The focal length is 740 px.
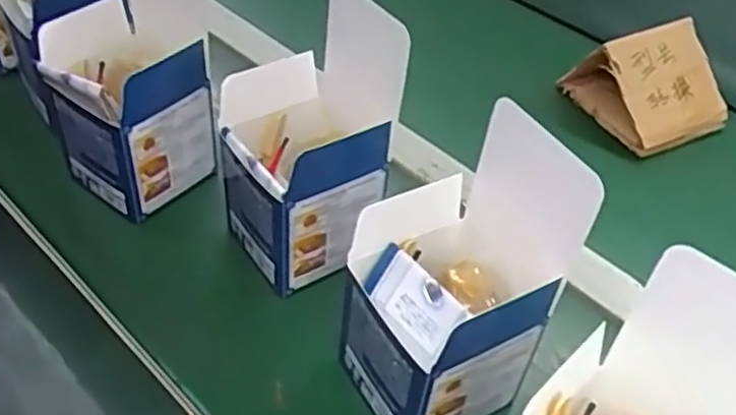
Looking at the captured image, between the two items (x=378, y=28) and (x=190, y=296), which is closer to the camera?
(x=378, y=28)

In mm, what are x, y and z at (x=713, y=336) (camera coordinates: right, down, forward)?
(150, 56, 322)

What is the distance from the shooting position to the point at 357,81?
467 mm

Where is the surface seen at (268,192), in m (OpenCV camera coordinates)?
(-0.060, -0.009, 0.445)

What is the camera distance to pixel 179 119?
20.27 inches

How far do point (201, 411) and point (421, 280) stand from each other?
15.3 cm

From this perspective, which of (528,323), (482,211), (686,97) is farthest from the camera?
(686,97)

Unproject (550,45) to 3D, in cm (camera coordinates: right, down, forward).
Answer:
(27.3, -24.3, 110.8)

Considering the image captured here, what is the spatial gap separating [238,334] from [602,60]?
391 mm

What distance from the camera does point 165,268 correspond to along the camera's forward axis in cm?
53.0

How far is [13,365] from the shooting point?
1.507 feet

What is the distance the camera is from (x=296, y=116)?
0.495 m

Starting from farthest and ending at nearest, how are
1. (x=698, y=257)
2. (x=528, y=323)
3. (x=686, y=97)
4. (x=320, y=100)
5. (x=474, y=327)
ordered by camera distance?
(x=686, y=97), (x=320, y=100), (x=528, y=323), (x=474, y=327), (x=698, y=257)

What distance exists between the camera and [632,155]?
64.5 centimetres

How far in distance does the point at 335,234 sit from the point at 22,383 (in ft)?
0.711

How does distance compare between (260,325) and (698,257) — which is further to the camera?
(260,325)

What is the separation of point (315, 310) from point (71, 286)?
160 millimetres

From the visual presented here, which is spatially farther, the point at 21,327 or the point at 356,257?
the point at 21,327

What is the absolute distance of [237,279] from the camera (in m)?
0.514

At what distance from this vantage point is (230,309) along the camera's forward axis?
50.4cm

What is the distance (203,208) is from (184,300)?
7.0 centimetres

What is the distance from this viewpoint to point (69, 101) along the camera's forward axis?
484 mm

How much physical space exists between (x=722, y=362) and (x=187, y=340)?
322 mm
